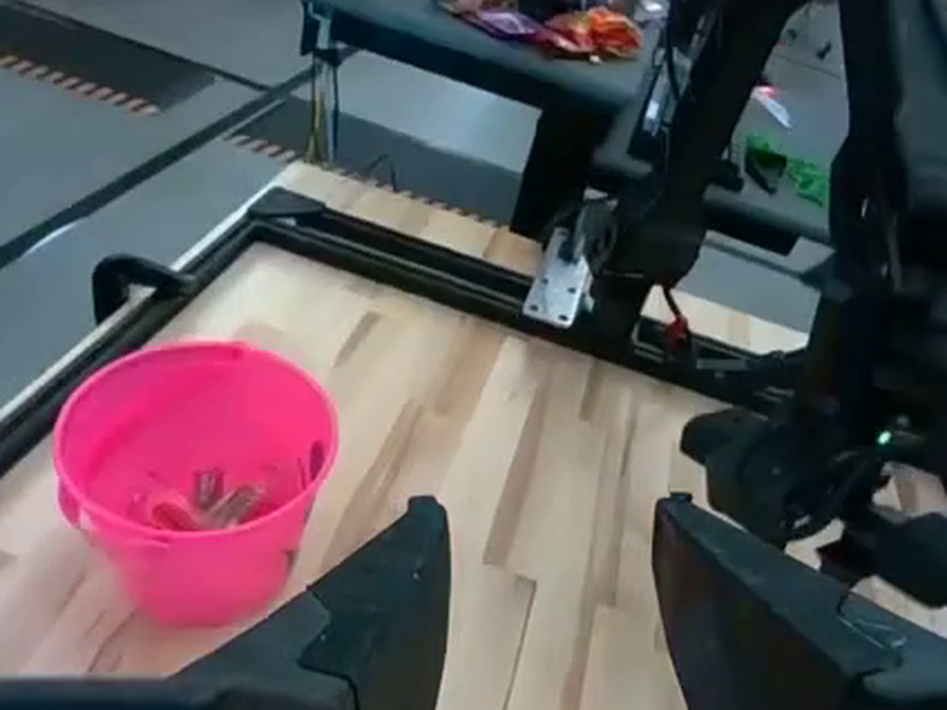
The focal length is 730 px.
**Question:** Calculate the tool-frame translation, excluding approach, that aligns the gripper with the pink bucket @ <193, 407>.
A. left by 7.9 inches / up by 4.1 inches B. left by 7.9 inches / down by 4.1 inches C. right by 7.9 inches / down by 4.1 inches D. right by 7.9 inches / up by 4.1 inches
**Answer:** B

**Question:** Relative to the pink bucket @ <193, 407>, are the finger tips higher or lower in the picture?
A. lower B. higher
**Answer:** A

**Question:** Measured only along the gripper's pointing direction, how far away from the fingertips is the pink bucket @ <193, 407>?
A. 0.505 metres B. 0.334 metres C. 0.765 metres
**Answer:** B

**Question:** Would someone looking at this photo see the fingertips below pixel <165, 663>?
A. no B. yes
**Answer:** A

